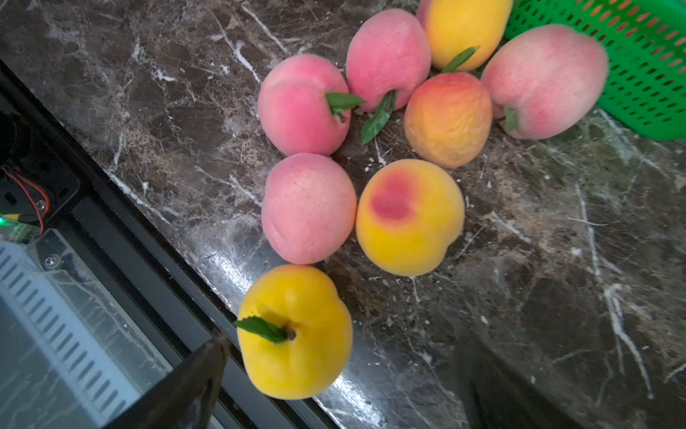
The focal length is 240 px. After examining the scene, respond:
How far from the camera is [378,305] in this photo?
21.7 centimetres

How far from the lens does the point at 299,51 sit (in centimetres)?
26.8

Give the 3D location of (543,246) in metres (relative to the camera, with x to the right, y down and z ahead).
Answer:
(0.187, 0.030, 0.222)

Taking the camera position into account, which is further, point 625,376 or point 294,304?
point 625,376

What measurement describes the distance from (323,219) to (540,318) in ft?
0.690

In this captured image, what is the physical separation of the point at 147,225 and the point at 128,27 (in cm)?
22.5

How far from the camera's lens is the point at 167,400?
65mm

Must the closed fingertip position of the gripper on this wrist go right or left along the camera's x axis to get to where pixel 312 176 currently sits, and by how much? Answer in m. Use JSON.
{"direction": "left", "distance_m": 0.020}

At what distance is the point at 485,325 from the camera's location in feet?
0.692

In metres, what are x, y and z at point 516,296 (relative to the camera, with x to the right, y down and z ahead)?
(0.156, 0.070, 0.215)

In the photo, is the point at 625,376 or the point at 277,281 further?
the point at 625,376

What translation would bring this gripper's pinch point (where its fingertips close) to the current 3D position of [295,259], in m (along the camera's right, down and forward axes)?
(-0.033, -0.020, 0.072)

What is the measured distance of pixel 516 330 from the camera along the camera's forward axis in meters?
0.210

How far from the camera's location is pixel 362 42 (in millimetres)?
196

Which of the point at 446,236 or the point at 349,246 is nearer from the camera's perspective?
the point at 446,236

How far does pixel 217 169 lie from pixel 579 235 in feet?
1.160

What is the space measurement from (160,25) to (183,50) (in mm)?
46

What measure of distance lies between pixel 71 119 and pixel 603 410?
1.862 ft

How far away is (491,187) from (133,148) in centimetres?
36.6

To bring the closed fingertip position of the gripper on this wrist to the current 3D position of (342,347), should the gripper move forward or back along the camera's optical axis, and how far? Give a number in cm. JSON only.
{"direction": "forward", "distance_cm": 5.9}

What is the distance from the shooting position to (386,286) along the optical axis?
8.65 inches

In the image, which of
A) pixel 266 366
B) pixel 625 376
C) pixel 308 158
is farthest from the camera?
pixel 625 376

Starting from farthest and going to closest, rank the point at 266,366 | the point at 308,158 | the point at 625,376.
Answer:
1. the point at 625,376
2. the point at 308,158
3. the point at 266,366

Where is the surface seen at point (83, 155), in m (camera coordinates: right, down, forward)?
(-0.272, -0.056, 0.252)

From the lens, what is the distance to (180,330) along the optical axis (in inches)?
8.55

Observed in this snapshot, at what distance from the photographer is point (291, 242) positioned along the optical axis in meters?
0.161

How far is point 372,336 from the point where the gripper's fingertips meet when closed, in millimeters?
130
